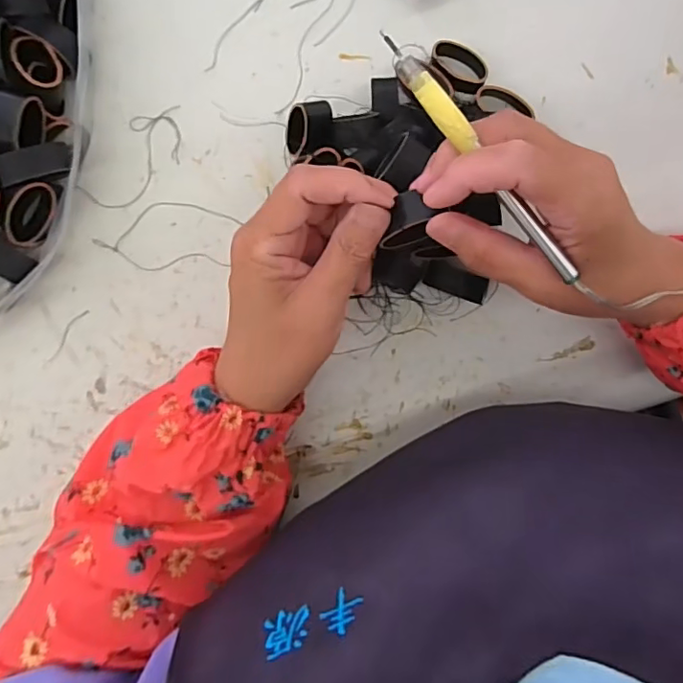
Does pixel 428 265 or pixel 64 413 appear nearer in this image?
pixel 428 265

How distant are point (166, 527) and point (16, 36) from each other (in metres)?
0.29

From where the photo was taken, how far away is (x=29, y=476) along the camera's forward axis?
403mm

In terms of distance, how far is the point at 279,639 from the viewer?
0.804 feet

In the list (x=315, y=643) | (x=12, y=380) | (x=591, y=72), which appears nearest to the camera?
(x=315, y=643)

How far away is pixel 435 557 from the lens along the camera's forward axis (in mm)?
250

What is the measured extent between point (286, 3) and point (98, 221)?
18.6cm

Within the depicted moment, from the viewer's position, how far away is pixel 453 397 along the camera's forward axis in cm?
36.1

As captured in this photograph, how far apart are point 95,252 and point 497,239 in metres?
0.26

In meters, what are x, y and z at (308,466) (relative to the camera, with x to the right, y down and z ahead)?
(-0.015, 0.074, 0.379)

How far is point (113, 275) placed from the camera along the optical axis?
1.244ft

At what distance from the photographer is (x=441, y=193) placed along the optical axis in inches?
8.81

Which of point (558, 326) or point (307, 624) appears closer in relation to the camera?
point (307, 624)

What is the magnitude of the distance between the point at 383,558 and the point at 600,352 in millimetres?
190

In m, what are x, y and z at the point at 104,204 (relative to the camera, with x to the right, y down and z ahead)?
(-0.147, -0.092, 0.373)

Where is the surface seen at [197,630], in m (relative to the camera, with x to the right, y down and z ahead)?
(-0.054, 0.115, 0.273)

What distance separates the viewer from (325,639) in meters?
0.24

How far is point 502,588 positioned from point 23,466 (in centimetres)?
30.8

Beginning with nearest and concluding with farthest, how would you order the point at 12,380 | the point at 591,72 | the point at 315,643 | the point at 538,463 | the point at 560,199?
the point at 560,199 < the point at 315,643 < the point at 538,463 < the point at 591,72 < the point at 12,380

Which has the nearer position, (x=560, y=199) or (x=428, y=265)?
(x=560, y=199)

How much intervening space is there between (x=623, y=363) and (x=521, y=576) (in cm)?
17.2

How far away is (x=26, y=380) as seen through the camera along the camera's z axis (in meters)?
0.39

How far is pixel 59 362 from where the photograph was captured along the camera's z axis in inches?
15.33
